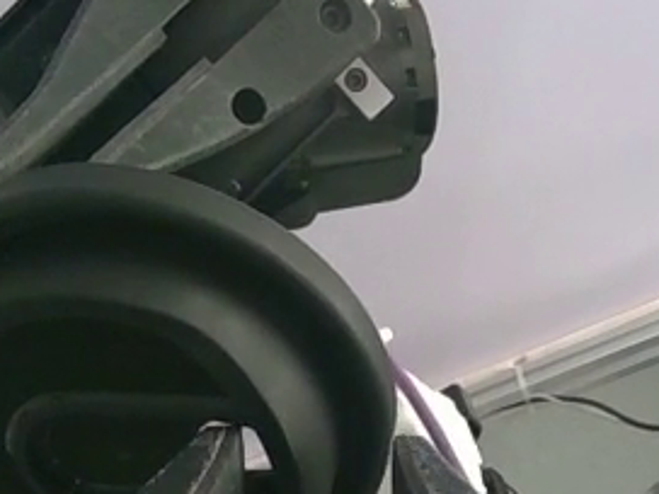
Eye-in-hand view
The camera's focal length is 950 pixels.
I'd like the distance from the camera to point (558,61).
About 697 mm.
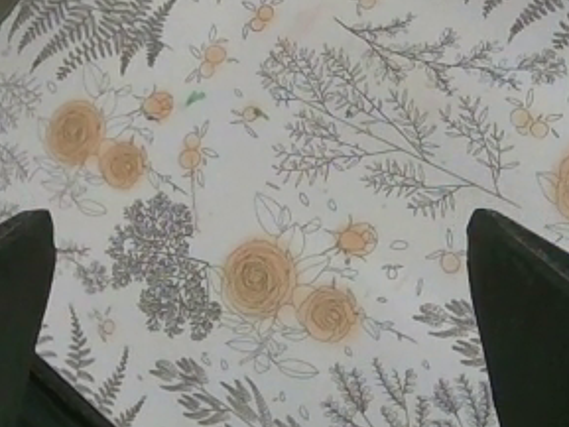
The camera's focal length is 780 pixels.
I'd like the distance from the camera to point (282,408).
About 391 mm.
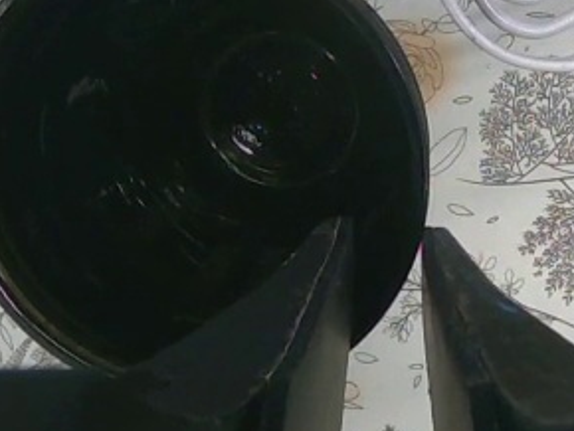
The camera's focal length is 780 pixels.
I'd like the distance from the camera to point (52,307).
About 168 mm.
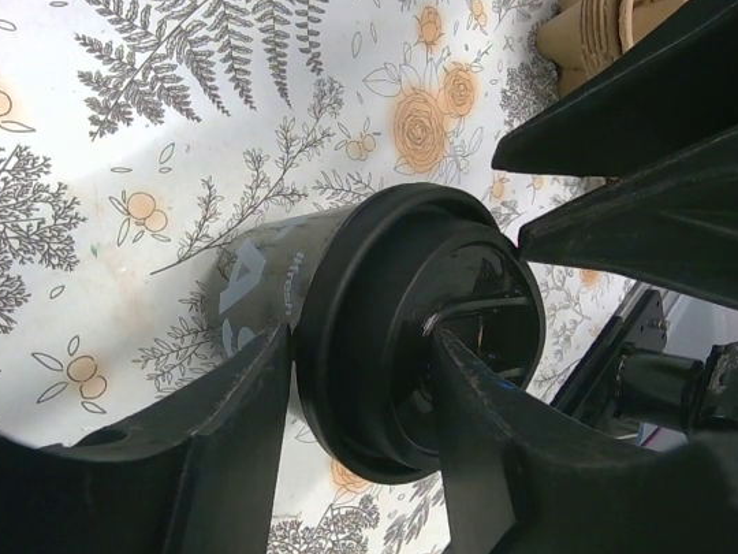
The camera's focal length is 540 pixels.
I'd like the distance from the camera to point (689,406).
About 414 mm.
